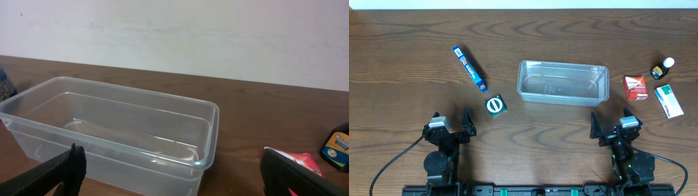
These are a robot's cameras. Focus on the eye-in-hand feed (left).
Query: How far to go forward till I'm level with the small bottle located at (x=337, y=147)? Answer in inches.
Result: 6 in
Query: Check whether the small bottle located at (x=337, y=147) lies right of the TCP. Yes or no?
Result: Yes
